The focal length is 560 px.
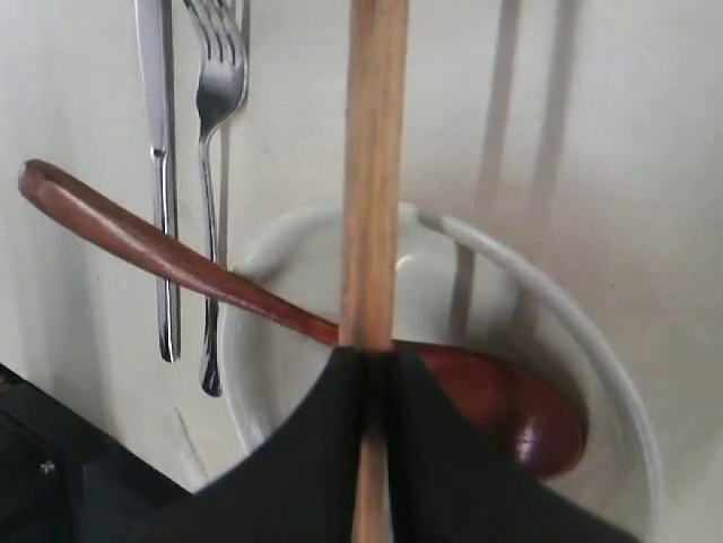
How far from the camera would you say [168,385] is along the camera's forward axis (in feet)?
1.000

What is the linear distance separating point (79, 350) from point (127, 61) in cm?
19.2

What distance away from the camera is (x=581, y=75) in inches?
5.85

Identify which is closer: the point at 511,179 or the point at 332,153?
the point at 511,179

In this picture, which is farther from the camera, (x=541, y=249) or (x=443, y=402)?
(x=541, y=249)

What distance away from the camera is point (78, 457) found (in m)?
0.341

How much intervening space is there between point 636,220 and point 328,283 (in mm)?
93

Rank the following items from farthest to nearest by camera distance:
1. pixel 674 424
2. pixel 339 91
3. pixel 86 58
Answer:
pixel 86 58 → pixel 339 91 → pixel 674 424

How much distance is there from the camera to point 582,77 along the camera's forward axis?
0.149 metres

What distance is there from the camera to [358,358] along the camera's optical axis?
0.358 ft

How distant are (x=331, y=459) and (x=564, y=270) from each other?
11.4 centimetres

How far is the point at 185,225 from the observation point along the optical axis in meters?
0.259

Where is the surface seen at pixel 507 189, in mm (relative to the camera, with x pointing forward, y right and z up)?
(168, 44, 18)

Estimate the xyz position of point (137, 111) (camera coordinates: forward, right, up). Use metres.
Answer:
(0.256, -0.102, 0.063)

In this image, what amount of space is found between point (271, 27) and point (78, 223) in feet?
0.316

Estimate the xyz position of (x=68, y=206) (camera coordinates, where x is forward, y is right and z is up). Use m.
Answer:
(0.157, -0.082, 0.012)

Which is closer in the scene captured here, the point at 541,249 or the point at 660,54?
the point at 660,54

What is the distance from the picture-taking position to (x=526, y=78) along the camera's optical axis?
0.156m

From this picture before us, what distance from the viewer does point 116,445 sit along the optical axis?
1.155 feet

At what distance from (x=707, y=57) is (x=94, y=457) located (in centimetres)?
36.4

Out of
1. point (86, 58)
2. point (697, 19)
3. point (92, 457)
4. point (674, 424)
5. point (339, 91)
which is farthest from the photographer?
point (92, 457)

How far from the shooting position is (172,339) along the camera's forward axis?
11.33 inches

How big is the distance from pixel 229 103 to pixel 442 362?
13.1 cm
